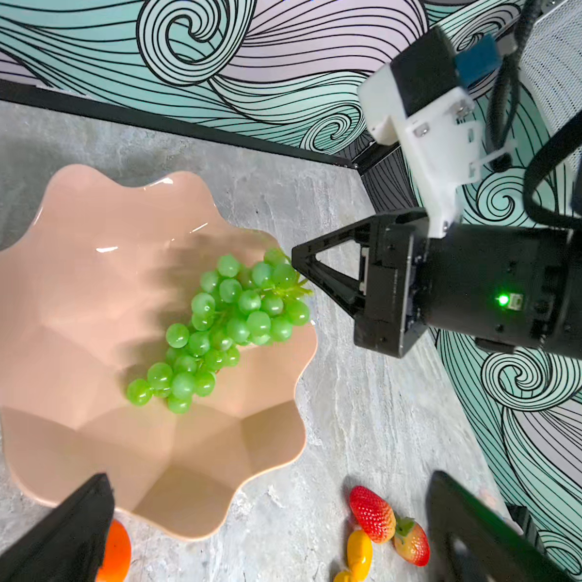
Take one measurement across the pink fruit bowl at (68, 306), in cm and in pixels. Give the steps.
Real span ~ 24.0 cm
Opposite edges: (87, 166), (205, 536)
Span in pixels = sqrt((205 - 87)**2 + (536 - 166)**2) = 388 px
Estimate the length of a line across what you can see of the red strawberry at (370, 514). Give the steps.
Real span ~ 3.7 cm
Opposite edges: (359, 524), (386, 502)
Span in pixels = sqrt((386 - 359)**2 + (524 - 502)**2) = 35 px
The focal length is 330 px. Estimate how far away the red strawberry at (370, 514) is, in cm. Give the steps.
Depth = focal length * real span / span in pixels = 330 * 3.7 / 35 = 34.9 cm
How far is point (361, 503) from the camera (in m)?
0.346
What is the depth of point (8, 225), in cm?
24.7
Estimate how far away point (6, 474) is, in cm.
20.0
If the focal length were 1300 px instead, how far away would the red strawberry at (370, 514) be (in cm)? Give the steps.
Depth = focal length * real span / span in pixels = 1300 * 3.7 / 35 = 137.4 cm
